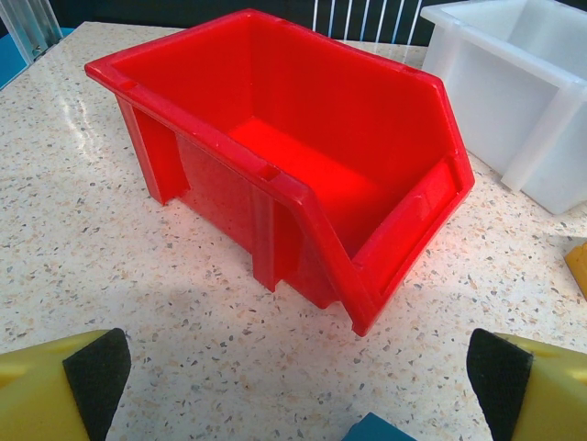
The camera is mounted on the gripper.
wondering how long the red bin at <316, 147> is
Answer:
0.181 m
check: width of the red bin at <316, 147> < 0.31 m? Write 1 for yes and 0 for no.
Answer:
1
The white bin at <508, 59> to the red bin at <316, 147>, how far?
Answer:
0.131 m
